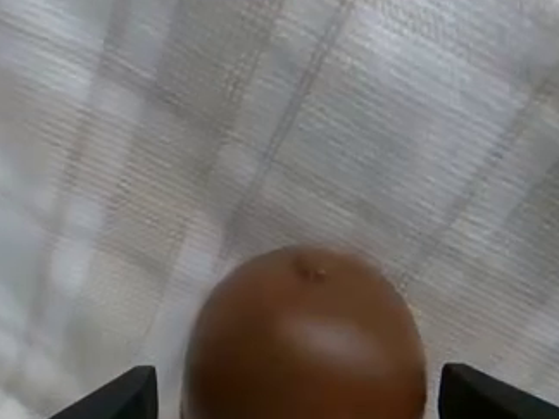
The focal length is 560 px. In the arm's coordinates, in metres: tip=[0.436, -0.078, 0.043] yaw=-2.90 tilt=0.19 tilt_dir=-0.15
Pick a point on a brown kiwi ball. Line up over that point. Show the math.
Brown kiwi ball: at (302, 395)
Spot straight below the gripper: (305, 386)
Error right in the picture ~ 0.001 m
Error up in the picture ~ 0.004 m
Picture right, in the arm's axes = (cos(yaw), sin(yaw)) = (cos(-2.90), sin(-2.90)) = (-0.971, -0.239)
Picture up, in the arm's axes = (-sin(yaw), cos(yaw)) = (0.239, -0.971)
Move = error right * picture right + error up * picture up = 0.001 * (-0.971, -0.239) + 0.004 * (0.239, -0.971) = (0.000, -0.004) m
Goal = tip + move = (0.436, -0.078) + (0.000, -0.004) = (0.436, -0.082) m
Length of the move = sqrt(0.000**2 + (-0.004)**2) = 0.004 m
Lined up before moving (within 0.02 m)? 0.004 < 0.02, so yes
